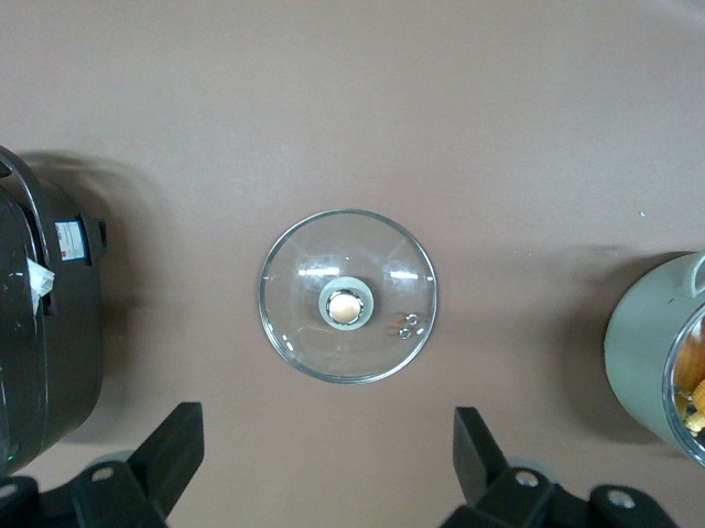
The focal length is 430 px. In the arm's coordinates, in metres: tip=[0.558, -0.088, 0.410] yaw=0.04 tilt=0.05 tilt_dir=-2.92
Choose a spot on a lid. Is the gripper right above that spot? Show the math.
Lid: at (346, 295)
Going straight down, the gripper lands at: (362, 288)
Offset right in the image: about -0.019 m
Offset up in the image: about -0.005 m
Image right, in the arm's axes = (cos(yaw), sin(yaw)) = (cos(0.04), sin(0.04)) = (0.999, 0.040)
Image up, in the arm's axes = (-sin(yaw), cos(yaw)) = (-0.040, 0.999)
Move = offset right * image right + offset up * image up = -0.019 * (0.999, 0.040) + (-0.005) * (-0.040, 0.999) = (-0.019, -0.006) m
New position = tip + move = (0.558, -0.088) + (-0.019, -0.006) = (0.539, -0.094) m
Distance to move = sqrt((-0.019)^2 + (-0.006)^2) = 0.01992 m
Lined up (within 0.02 m)? 0.01992 < 0.02, so yes
